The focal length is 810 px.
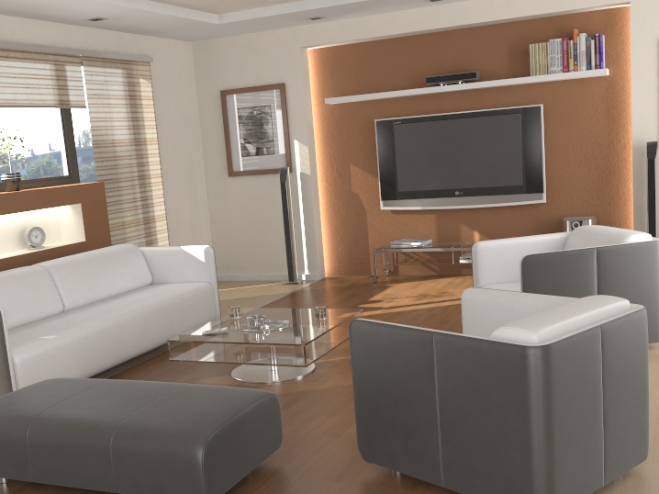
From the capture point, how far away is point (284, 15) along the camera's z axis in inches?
286

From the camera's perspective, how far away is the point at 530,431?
2.72m

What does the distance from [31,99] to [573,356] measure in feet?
16.3

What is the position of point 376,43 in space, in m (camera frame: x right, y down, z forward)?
(0.46, -1.97, 7.98)

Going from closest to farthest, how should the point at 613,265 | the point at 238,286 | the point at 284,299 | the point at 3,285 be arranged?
1. the point at 613,265
2. the point at 3,285
3. the point at 284,299
4. the point at 238,286

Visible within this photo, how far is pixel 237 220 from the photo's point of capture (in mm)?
8588

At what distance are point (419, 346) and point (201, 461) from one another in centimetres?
92

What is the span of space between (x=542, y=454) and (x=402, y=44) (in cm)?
579

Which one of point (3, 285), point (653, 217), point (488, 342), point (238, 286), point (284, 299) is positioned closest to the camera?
point (488, 342)

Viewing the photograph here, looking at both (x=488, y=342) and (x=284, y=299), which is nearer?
(x=488, y=342)

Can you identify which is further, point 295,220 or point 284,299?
point 295,220

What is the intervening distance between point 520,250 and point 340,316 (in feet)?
4.22

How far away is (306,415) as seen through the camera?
4.16 m

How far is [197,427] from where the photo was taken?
3.10 meters

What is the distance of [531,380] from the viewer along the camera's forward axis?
8.86ft

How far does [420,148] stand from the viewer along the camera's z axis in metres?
7.86

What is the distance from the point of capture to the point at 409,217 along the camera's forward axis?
8104 mm

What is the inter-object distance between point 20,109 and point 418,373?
4790mm

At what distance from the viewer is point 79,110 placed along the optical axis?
23.7 feet

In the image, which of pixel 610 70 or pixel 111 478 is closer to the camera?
pixel 111 478

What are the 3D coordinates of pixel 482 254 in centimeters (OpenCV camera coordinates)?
(99, 5, 532)

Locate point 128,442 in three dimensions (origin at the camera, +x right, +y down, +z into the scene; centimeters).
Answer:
(-79, 76, 313)

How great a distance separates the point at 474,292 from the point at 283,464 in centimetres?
116
